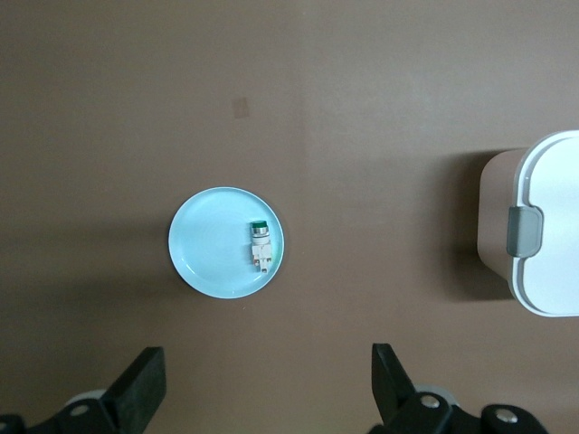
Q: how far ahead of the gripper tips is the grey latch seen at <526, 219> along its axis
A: 26.8 cm
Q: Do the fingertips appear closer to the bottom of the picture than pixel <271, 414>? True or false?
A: False
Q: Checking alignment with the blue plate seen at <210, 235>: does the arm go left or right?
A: Left
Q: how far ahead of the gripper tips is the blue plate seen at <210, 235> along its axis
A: 40.8 cm
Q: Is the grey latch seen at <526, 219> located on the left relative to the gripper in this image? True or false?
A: False
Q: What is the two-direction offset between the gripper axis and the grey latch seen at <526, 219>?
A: Right by 29.7 cm and up by 4.1 cm
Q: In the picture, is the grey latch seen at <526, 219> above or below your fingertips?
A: Above
